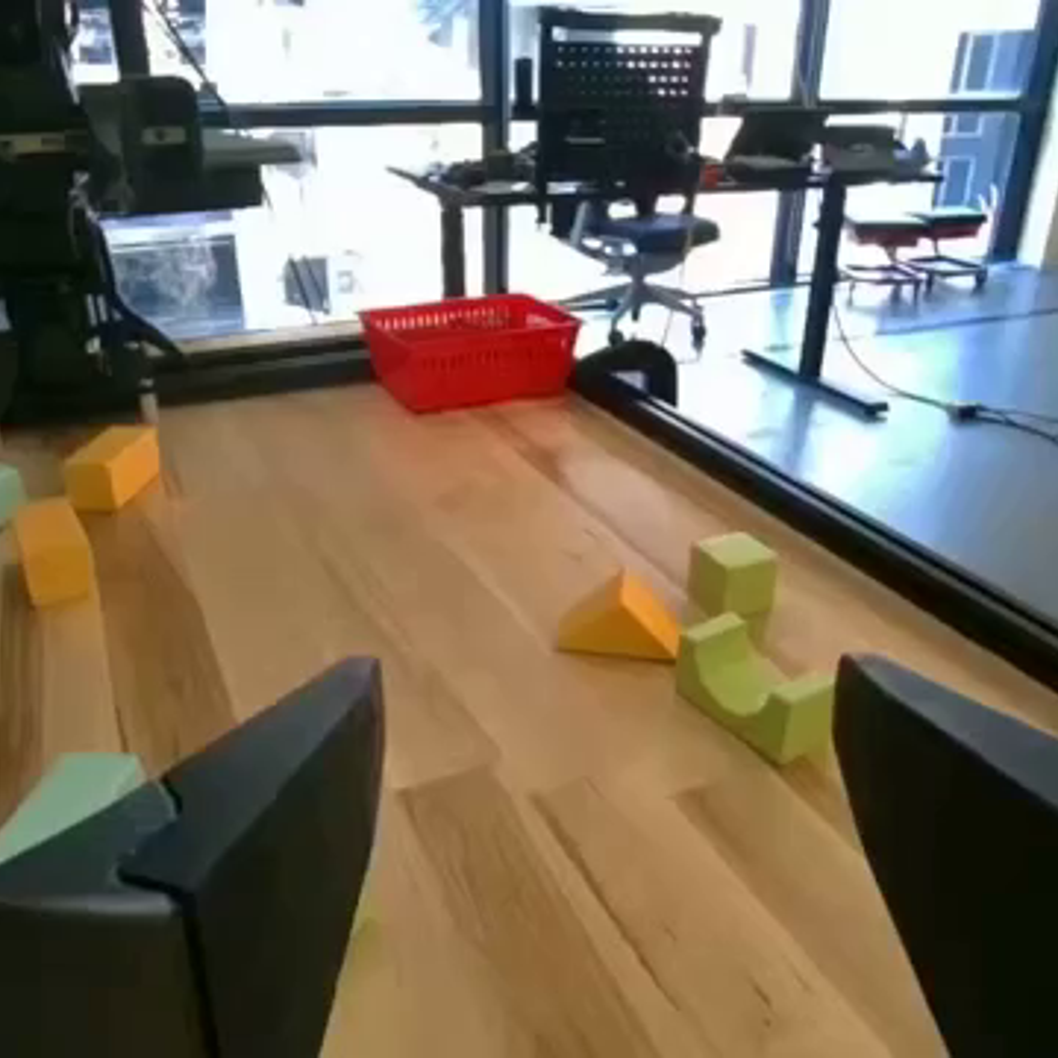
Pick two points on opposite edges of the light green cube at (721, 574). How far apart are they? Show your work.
Real size ≈ 4.0 cm
Edge pixels: (689, 574), (774, 574)
Size in the image = 774 − 689 = 85 px
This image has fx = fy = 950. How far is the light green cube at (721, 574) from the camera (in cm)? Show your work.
Distance from the camera = focal length × real size / size in the image = 950 × 4.0 / 85 = 44.7 cm
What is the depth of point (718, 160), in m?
2.888
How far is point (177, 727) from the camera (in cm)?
38.0
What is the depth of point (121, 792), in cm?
32.7
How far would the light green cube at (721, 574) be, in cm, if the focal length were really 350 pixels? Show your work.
Distance from the camera = focal length × real size / size in the image = 350 × 4.0 / 85 = 16.5 cm
